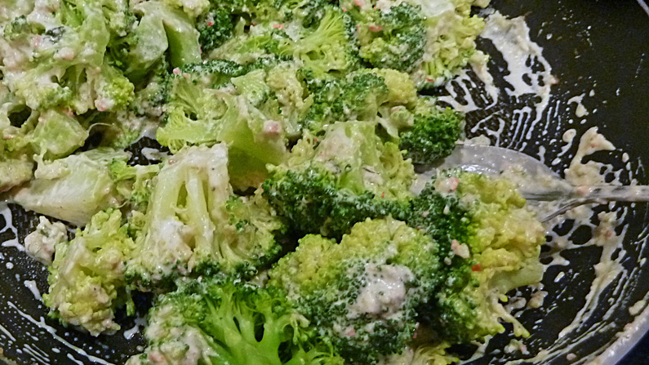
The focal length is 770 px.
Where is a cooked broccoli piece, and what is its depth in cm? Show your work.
Position in the image: (477, 253)
Edge pixels: (473, 172), (480, 340)
Size in pixels = √((480 - 473)² + (340 - 172)²) = 168 px
Actual size ≈ 5.2 cm
Depth = focal length × actual size / size in pixels = 770 × 5.2 / 168 = 23.8 cm
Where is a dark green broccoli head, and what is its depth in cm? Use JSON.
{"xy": [240, 351], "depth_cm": 21.7}
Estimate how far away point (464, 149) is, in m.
0.29
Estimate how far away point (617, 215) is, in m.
0.26
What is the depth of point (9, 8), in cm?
29.5
